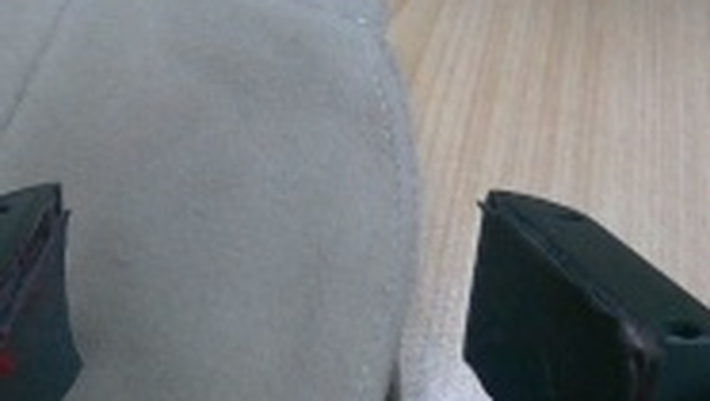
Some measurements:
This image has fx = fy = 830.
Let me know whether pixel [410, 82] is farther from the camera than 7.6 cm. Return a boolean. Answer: True
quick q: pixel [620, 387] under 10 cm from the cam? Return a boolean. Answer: True
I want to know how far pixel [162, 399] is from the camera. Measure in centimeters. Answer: Around 9.7 cm.
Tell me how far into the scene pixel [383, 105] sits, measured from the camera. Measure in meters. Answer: Around 0.137 m.
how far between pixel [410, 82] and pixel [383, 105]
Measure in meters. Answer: Around 0.023 m.
